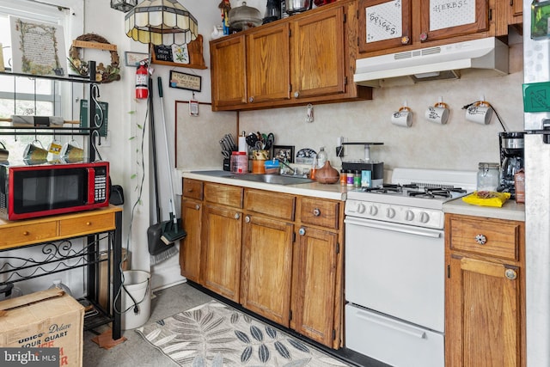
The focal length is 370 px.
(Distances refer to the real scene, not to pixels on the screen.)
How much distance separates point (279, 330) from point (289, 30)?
2.09 m

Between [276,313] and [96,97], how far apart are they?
1988mm

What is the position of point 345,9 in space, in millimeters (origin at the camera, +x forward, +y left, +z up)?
(2344, -451, 1109)

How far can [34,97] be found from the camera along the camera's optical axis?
8.09 feet

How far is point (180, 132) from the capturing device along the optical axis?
320cm

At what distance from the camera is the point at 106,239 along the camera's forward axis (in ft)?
9.16

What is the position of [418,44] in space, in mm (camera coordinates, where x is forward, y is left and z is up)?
(2027, -791, 765)

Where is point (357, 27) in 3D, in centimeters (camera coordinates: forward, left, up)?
(229, -51, 97)

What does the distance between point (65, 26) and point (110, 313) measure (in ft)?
6.64

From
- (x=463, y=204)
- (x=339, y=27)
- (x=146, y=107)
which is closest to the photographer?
(x=463, y=204)

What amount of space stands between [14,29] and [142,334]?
194cm

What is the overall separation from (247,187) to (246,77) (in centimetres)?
101

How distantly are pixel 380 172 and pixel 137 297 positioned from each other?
179cm

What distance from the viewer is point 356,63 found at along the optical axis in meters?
2.28

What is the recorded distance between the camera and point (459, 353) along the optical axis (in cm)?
163

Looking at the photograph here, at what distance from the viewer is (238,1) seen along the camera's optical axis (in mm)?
3488

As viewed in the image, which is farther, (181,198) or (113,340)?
(181,198)

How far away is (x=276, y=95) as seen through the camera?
281 centimetres

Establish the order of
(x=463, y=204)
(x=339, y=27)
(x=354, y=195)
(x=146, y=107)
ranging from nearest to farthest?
1. (x=463, y=204)
2. (x=354, y=195)
3. (x=339, y=27)
4. (x=146, y=107)

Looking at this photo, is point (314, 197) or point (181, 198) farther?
point (181, 198)

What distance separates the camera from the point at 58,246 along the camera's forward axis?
8.01ft

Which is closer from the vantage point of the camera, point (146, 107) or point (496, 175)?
point (496, 175)

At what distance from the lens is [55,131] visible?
2.49 meters
